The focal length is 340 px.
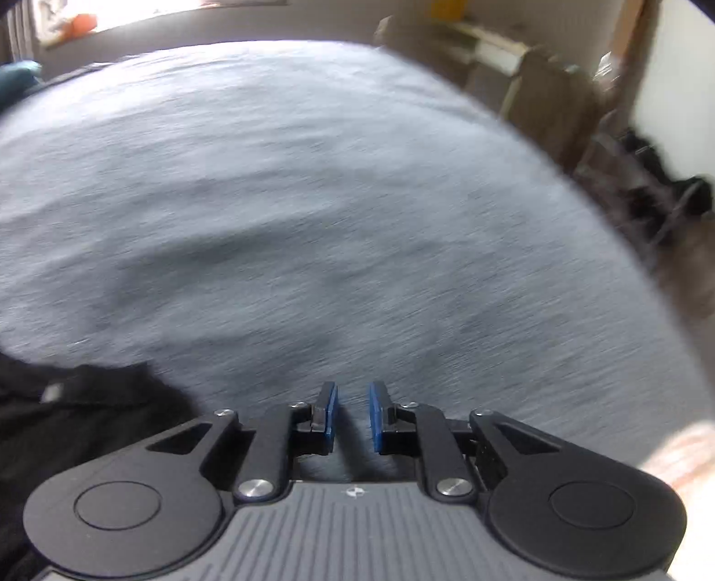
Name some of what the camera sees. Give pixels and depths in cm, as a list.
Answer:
- shirt [85,420]: 12.5 cm

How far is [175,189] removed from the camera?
9.79 inches

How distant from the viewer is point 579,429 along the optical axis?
0.532 ft

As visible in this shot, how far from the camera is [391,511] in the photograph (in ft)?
0.16

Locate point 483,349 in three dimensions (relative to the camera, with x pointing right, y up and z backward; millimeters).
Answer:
(74, -34, -188)

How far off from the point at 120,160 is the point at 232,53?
56.8 cm

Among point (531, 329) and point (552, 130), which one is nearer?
point (531, 329)

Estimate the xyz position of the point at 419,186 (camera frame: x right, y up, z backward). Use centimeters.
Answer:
(5.4, 9.2, -28.9)

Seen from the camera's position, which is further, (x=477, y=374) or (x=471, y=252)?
(x=471, y=252)

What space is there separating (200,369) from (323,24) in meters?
1.75

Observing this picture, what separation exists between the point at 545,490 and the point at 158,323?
194mm

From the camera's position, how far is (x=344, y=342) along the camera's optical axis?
0.18m

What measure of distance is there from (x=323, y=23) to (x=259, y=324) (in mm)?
1720

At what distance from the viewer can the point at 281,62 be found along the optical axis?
572 mm

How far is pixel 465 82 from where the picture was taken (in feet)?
4.04

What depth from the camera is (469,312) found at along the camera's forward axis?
8.05 inches

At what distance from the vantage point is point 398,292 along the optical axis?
20.6cm

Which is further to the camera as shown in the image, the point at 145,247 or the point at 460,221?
the point at 460,221
